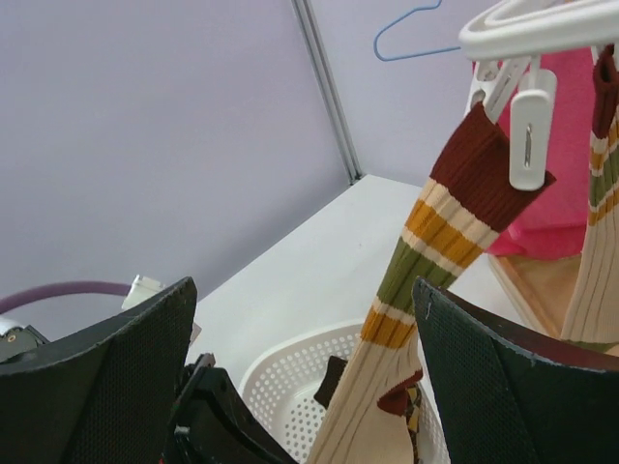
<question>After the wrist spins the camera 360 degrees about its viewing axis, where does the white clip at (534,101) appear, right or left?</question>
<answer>right</answer>
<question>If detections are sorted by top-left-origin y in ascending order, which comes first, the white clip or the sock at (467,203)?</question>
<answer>the white clip</answer>
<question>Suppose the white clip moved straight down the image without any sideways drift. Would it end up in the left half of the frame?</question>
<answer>no</answer>
